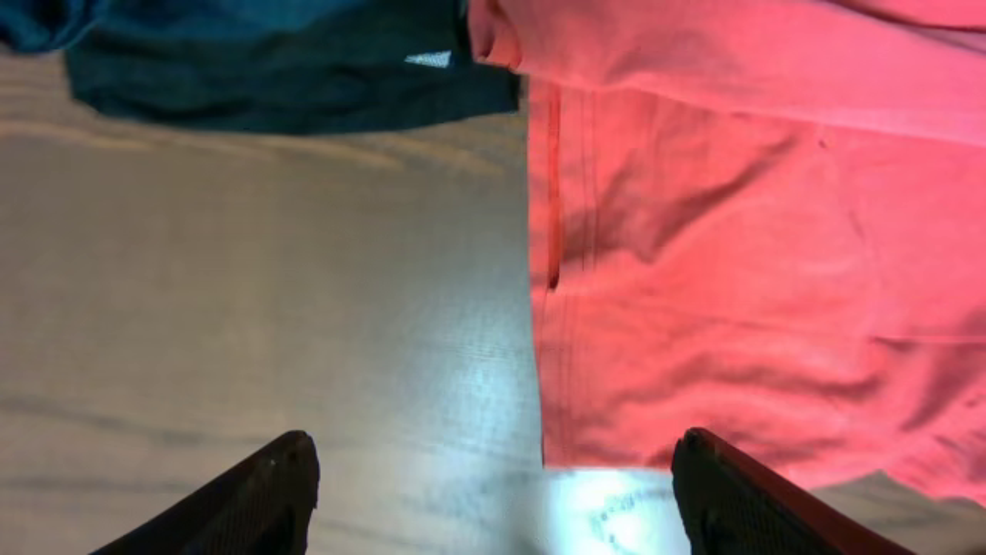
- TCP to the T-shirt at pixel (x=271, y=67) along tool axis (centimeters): 21.7
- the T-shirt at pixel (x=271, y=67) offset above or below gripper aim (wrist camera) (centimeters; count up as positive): 5.7
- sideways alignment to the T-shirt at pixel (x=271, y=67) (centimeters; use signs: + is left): 12.0
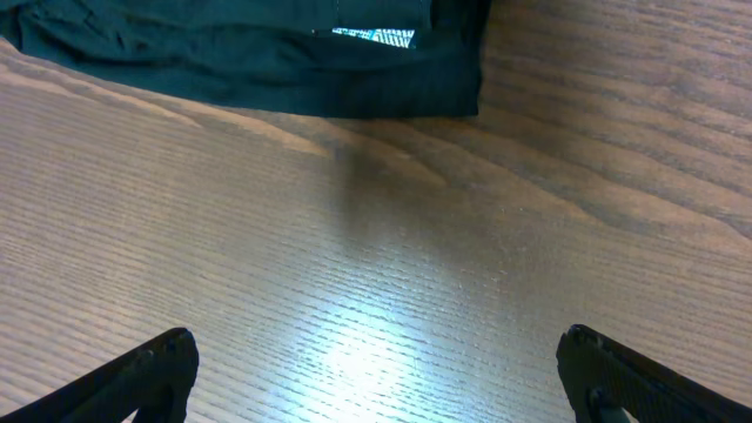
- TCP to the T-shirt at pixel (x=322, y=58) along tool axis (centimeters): 12.9
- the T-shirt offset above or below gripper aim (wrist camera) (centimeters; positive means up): 5.8
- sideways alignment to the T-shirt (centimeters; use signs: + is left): 2.7
